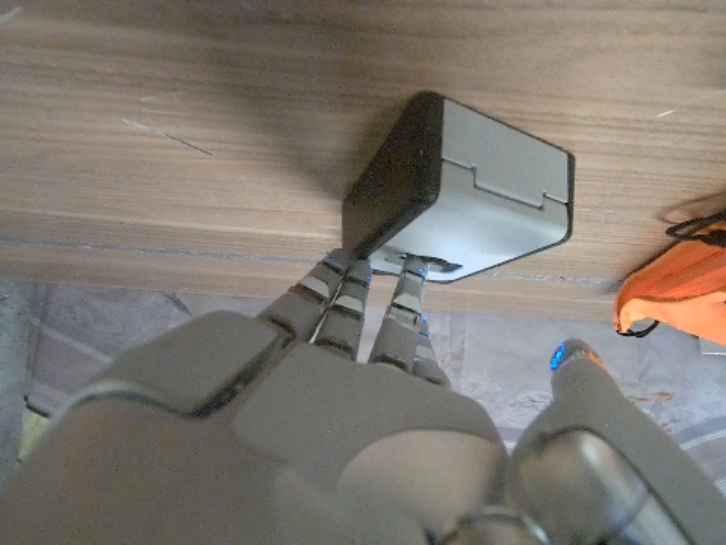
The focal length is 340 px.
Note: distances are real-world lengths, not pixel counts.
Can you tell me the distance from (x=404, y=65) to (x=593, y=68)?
0.068 m

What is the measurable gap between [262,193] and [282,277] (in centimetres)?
23.6

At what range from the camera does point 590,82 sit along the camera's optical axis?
0.385ft

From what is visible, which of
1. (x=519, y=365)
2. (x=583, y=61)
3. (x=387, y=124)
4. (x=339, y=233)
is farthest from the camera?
(x=519, y=365)

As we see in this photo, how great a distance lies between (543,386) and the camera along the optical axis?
560mm

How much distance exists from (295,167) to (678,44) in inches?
6.84

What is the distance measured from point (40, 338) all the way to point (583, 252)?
864 mm

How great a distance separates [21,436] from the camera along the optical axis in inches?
25.22

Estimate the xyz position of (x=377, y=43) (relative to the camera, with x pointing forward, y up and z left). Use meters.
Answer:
(0.118, 0.073, -0.006)

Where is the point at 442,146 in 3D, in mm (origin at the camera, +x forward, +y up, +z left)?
(116, 41, -28)

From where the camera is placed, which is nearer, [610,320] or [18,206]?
[18,206]

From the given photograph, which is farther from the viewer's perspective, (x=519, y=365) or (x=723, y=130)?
(x=519, y=365)

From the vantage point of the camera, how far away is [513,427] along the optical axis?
542 mm

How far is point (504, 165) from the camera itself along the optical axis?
0.128 metres

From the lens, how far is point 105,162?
0.732 feet

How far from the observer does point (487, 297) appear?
473 mm

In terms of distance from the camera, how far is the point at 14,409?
65.4cm
